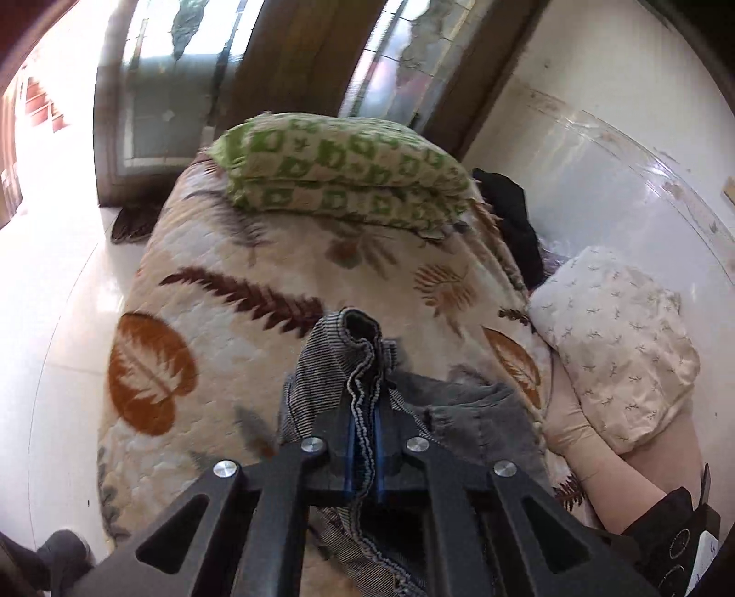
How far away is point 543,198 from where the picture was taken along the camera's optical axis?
103.4cm

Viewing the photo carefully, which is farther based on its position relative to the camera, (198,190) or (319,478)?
(198,190)

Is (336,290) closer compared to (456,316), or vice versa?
(336,290)

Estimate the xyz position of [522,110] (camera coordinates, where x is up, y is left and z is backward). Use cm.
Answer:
(86.3, -67.1, -80.8)

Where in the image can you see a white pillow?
(620, 345)

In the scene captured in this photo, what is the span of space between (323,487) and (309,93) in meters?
1.104

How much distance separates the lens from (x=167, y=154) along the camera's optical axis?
0.791 meters

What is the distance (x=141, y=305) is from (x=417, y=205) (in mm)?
488

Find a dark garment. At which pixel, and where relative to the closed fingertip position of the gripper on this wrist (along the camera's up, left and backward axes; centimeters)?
[510,216], offset (28.3, -37.0, -47.8)

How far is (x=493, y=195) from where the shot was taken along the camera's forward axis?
0.667 m

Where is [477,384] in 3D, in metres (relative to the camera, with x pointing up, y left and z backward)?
(-0.097, -0.159, -0.364)

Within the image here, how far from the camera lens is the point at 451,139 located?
3.306 feet

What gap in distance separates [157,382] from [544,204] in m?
1.454

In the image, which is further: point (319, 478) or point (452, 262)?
point (452, 262)

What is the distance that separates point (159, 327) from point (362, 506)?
275 mm

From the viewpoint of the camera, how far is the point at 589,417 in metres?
0.361

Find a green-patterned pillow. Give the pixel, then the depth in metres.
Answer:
(340, 170), 0.373 metres

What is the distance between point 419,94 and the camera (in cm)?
84.0

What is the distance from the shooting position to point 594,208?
0.855 m

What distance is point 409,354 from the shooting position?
13.97 inches
